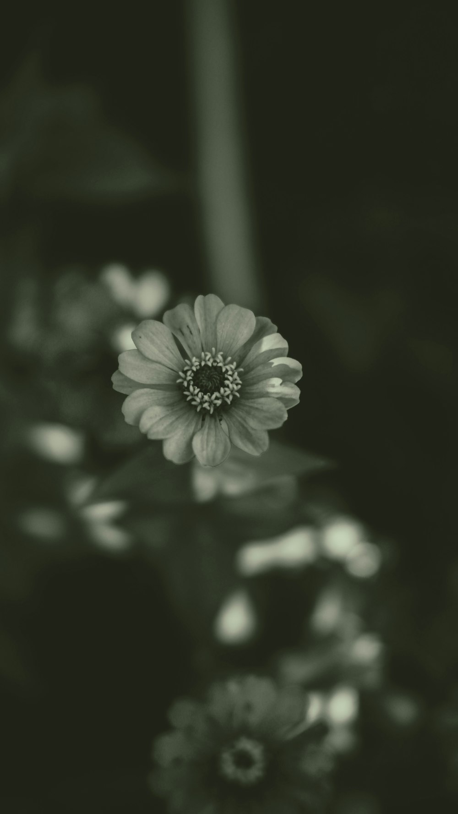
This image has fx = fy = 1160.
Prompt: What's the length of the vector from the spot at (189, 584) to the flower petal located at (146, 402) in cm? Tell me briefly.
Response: ~11.1 centimeters

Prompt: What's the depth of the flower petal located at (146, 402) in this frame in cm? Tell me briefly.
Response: The depth is 36.7 centimeters.

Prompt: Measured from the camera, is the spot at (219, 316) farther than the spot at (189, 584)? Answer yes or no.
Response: no

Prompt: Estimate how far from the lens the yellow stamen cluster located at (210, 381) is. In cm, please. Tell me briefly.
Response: The depth is 37.9 centimeters.

